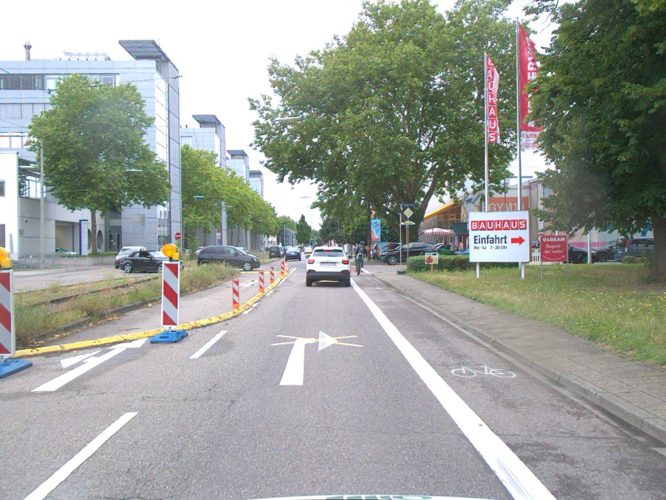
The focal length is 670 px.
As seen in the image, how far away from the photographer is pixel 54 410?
665cm

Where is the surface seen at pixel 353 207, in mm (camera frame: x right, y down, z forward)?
(1810, -3573, 58890)

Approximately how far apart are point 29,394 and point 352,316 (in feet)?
27.5

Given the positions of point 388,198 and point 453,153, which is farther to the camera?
point 388,198

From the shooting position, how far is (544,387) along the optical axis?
24.5 ft

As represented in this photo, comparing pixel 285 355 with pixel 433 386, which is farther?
pixel 285 355

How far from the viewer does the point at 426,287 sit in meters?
23.8

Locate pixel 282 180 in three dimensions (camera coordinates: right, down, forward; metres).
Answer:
(-4.16, -5.43, 55.33)

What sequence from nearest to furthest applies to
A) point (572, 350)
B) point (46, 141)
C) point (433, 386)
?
1. point (433, 386)
2. point (572, 350)
3. point (46, 141)

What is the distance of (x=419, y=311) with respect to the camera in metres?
15.9

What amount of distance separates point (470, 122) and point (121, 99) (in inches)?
1467

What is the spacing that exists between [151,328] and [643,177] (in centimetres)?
1638

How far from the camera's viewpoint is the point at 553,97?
27781 mm

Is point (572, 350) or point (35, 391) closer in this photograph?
point (35, 391)

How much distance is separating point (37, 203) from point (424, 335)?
2567 inches

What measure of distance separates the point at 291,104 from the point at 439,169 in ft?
40.6

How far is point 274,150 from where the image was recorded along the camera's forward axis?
2171 inches

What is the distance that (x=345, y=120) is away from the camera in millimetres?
48777

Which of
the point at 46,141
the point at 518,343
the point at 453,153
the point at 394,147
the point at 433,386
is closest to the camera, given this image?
the point at 433,386

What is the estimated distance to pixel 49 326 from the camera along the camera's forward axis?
39.3 ft

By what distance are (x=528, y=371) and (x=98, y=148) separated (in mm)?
63744

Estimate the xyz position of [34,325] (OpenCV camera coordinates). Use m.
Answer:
(-4.79, 1.16, 10.87)

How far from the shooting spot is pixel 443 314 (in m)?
15.4
